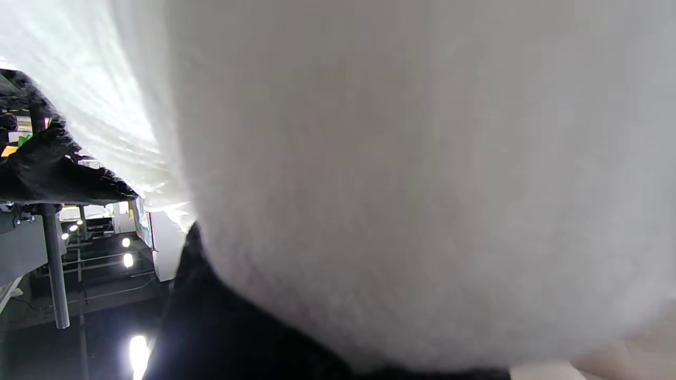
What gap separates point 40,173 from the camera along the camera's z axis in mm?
271

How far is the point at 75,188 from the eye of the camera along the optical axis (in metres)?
0.29

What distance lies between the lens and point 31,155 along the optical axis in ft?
0.87

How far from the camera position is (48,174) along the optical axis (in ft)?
0.90

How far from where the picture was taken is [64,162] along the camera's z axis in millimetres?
278

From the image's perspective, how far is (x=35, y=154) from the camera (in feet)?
0.87
